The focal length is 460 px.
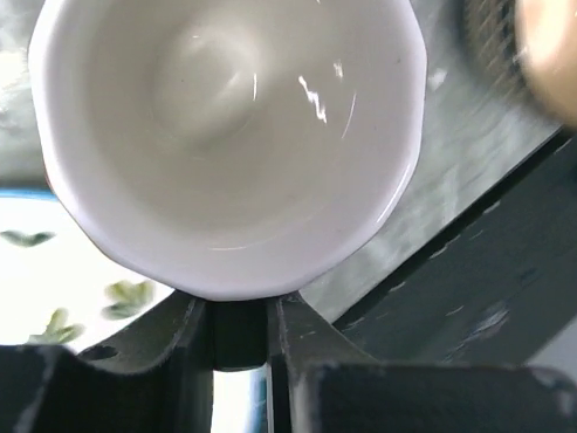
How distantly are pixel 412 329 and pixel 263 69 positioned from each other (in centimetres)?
19.8

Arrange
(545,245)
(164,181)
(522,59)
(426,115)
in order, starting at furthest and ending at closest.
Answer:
(545,245) > (426,115) > (522,59) > (164,181)

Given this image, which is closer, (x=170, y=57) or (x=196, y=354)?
(x=196, y=354)

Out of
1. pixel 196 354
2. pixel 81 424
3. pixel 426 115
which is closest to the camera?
pixel 81 424

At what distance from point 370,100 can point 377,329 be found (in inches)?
7.17

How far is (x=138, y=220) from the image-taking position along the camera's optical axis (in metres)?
0.098

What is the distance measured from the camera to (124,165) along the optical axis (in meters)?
0.101

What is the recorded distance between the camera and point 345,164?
0.110 meters

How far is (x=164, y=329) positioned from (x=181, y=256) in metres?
0.018

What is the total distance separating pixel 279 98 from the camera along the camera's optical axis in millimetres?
122

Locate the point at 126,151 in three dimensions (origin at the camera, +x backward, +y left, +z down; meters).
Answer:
(-0.103, 0.037, -0.015)

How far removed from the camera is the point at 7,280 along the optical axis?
18.1 centimetres

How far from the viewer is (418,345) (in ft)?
0.898

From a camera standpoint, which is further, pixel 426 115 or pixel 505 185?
pixel 505 185

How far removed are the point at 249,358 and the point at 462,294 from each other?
199mm

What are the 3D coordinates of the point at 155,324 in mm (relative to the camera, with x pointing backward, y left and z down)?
(-89, 26, 21)

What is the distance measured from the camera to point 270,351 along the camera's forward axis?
7.8cm

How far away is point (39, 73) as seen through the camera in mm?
82

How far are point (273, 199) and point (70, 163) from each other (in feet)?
0.158

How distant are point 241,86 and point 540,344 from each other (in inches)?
11.22

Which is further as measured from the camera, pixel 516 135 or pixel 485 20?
pixel 516 135

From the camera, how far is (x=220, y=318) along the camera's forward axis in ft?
0.359

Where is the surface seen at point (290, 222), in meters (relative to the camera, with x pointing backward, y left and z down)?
(-0.110, 0.000, 0.002)
